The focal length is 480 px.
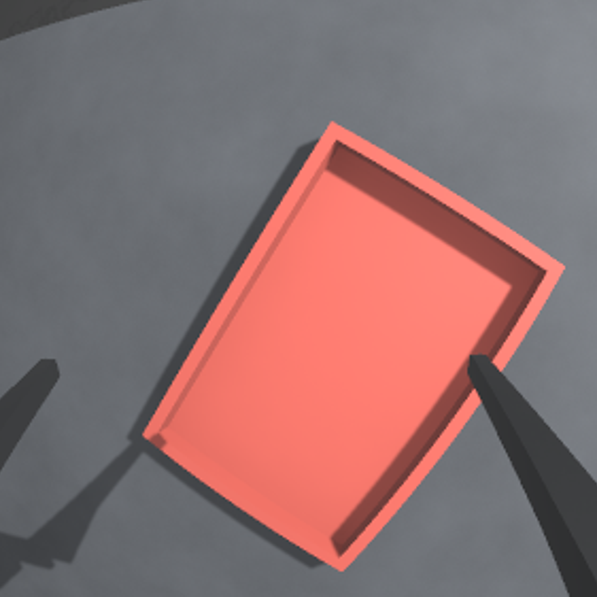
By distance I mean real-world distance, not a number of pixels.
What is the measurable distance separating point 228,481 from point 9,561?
0.237 m

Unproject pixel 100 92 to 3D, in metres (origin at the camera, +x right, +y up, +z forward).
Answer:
(-0.123, 0.125, 0.258)

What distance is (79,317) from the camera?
0.878 ft

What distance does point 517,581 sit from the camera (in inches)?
8.82

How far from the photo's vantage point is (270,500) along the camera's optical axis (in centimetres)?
24.6

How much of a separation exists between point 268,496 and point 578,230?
0.700ft

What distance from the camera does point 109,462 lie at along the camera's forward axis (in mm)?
269

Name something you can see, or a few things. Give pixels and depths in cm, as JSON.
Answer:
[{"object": "tray", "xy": [349, 347], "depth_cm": 23.3}]

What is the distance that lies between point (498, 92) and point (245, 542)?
28.4 cm

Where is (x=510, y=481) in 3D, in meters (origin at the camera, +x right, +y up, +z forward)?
(0.111, -0.098, 0.223)

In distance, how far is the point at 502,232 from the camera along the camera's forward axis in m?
0.203

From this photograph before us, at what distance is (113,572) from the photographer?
27.6 cm

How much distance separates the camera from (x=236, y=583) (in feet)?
0.845

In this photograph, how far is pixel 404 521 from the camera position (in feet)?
0.772
